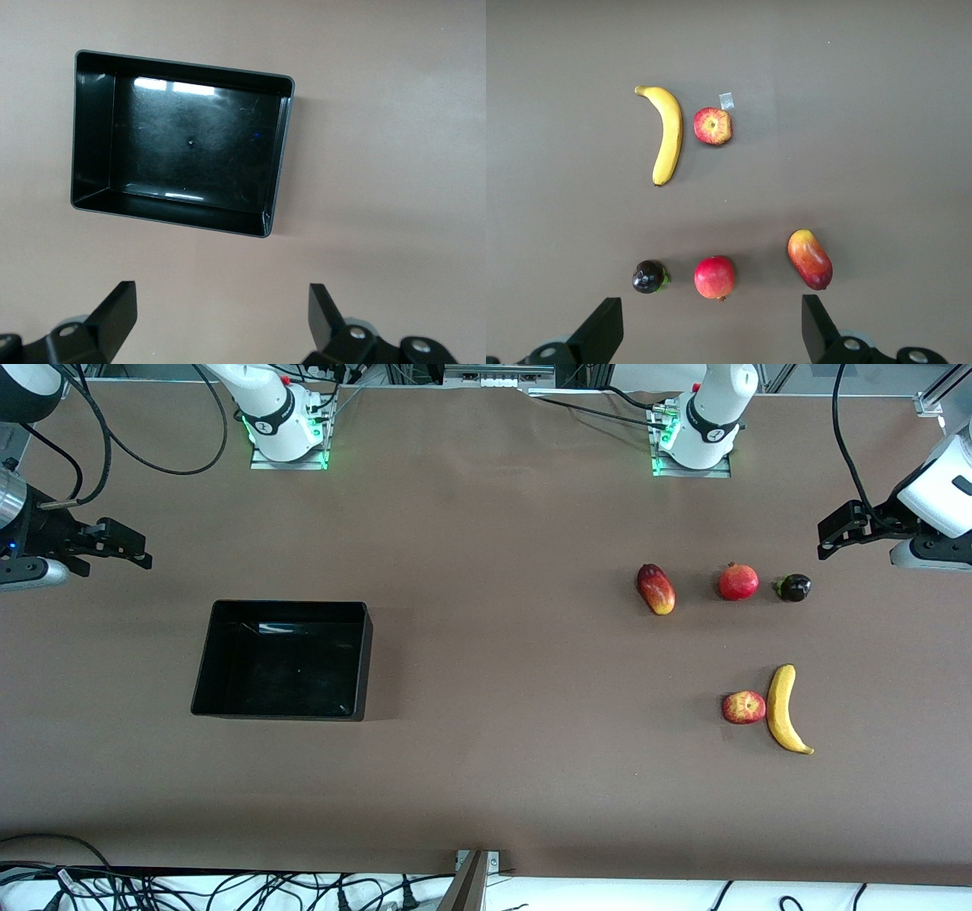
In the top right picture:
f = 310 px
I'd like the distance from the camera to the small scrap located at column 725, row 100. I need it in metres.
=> 0.577 metres
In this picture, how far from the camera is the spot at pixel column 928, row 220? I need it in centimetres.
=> 58.1 centimetres
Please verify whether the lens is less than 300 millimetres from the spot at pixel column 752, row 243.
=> nope
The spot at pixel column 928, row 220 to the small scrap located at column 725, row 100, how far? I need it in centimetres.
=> 45.5 centimetres
